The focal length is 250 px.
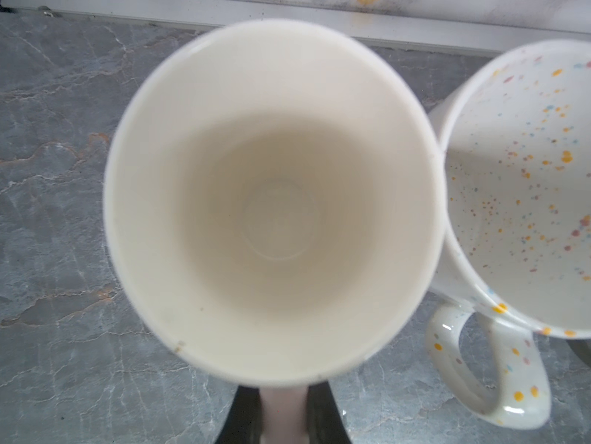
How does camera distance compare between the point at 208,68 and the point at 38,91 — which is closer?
the point at 208,68

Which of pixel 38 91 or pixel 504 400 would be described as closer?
pixel 504 400

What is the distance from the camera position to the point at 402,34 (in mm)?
190

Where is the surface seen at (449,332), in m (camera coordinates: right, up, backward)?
(0.066, -0.045, -0.111)

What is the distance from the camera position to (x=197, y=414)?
0.517 feet

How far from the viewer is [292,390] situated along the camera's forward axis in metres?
0.066

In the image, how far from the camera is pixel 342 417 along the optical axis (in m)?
0.164

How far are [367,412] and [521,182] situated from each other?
0.156 m

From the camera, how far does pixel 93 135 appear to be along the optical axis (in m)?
0.165

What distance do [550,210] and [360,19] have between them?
0.171 metres

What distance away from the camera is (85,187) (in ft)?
0.532

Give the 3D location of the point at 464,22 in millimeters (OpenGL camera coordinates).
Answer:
(133, 148, -201)

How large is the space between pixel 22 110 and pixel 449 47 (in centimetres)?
31.0

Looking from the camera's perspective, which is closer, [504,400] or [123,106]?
[504,400]

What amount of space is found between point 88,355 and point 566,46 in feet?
0.888

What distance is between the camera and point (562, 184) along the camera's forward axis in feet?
0.375

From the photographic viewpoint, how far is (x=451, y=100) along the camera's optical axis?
8.5cm
